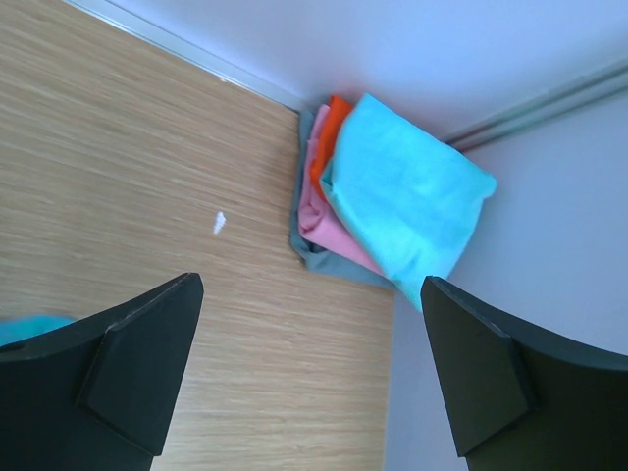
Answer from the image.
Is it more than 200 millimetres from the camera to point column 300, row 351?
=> yes
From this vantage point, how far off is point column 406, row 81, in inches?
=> 20.4 inches
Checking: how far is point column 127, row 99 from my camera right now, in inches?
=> 16.8 inches
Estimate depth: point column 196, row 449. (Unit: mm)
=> 410 millimetres
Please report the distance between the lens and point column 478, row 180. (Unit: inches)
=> 21.3 inches
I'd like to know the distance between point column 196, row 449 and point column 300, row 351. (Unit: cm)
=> 16.1 centimetres
